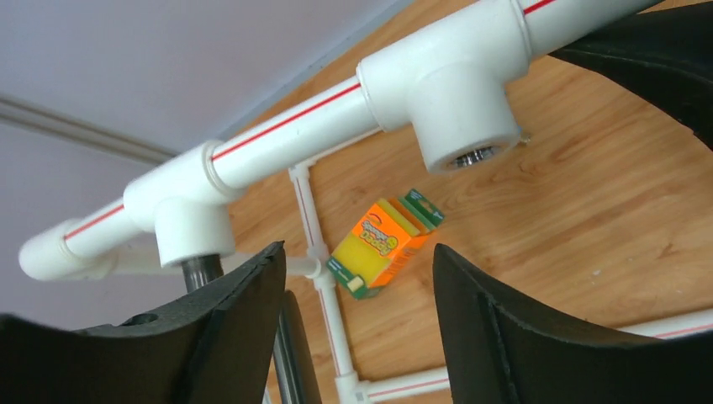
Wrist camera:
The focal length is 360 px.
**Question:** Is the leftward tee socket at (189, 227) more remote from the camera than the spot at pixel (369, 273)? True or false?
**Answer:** false

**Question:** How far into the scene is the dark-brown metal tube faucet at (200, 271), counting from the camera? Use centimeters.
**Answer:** 18.4 cm

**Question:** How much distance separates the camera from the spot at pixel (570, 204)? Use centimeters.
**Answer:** 46.1 cm

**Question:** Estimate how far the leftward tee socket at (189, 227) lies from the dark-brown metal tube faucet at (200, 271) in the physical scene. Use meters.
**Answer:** 0.023 m

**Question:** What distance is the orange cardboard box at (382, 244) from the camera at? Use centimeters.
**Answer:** 48.4 cm

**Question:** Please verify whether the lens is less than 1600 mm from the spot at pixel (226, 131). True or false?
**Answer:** true

